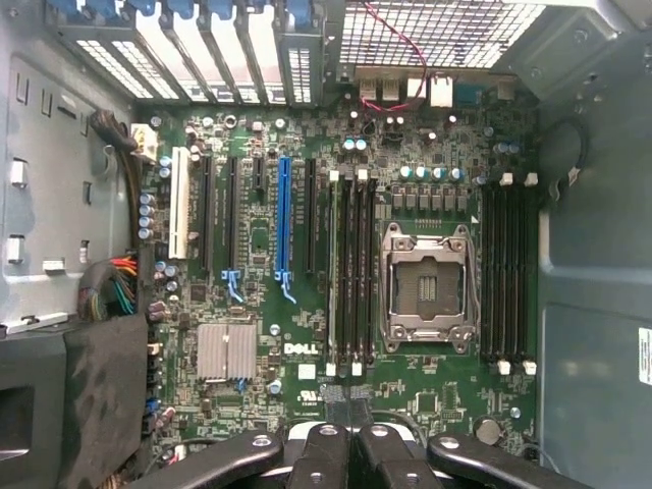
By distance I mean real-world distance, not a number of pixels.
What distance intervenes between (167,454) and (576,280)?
334 millimetres

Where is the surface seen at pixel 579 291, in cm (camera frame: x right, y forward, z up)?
(17.6, 27.6, -3.0)

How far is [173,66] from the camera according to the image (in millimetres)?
260

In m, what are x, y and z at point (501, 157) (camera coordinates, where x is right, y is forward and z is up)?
(0.145, 0.328, 0.076)

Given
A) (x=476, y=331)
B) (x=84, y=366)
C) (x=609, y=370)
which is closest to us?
(x=84, y=366)

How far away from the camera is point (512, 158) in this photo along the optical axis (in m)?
0.328

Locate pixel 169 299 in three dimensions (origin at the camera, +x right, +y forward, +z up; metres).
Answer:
(-0.123, 0.318, -0.039)

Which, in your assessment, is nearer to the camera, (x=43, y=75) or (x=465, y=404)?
(x=43, y=75)

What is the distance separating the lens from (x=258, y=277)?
320 millimetres

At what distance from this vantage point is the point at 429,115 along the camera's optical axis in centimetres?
32.2

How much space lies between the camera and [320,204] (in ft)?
1.060

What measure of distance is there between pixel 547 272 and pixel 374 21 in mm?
228

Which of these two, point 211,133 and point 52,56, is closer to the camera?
point 52,56

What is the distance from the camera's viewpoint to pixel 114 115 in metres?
0.269

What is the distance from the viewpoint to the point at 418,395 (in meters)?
0.320

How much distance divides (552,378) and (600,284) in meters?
0.090

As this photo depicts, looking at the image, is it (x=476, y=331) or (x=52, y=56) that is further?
(x=476, y=331)

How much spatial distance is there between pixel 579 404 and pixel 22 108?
381 millimetres

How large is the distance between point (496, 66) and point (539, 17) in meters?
0.061

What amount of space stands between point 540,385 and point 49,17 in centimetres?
41.0

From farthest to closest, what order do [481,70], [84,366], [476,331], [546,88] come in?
[476,331], [481,70], [546,88], [84,366]

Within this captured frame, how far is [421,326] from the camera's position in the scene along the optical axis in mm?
316

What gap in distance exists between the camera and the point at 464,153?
0.327 m
